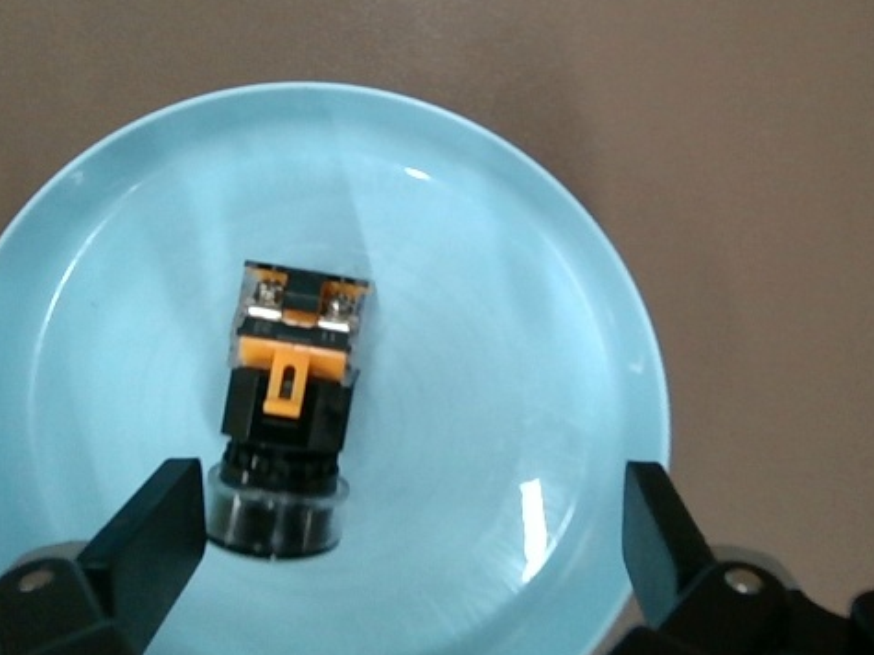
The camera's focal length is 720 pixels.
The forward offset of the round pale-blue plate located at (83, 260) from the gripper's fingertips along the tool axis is 3cm.
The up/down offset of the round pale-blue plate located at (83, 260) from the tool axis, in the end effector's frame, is 5cm up.
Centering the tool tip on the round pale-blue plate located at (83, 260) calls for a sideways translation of 9cm left.
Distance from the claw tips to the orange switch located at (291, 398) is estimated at 4cm.
